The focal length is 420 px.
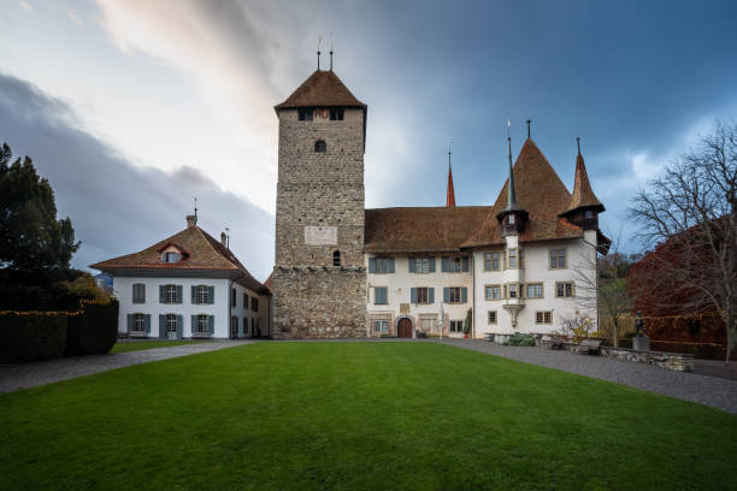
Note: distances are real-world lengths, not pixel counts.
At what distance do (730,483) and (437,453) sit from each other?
3255 mm

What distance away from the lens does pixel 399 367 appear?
13117 mm

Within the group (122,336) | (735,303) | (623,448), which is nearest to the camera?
(623,448)

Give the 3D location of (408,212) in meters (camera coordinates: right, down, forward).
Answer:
(3.67, -3.01, 38.56)

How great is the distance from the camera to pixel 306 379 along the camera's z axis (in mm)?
10555

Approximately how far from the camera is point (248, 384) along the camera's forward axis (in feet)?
32.6

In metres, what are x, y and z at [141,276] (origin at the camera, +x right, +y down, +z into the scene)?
(-17.30, 2.34, 32.31)

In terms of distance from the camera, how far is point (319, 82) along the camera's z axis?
38906 mm

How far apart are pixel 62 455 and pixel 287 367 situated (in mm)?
7804

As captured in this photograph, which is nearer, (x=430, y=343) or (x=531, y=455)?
(x=531, y=455)

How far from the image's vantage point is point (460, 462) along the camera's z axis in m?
5.07

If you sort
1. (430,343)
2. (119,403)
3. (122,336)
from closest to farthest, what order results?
(119,403) < (430,343) < (122,336)

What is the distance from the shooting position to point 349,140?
36.8 meters

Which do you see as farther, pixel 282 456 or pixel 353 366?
pixel 353 366

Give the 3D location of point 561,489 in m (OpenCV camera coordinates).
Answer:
(2.04, 2.57, 4.46)

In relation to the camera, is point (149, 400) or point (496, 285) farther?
point (496, 285)

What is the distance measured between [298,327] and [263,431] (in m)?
29.0

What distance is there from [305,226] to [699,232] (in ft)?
85.7

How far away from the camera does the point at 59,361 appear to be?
15.2m

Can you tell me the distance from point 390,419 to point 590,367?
412 inches

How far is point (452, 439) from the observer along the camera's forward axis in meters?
5.89

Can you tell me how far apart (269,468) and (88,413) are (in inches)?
171

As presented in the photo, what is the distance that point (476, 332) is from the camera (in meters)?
32.5
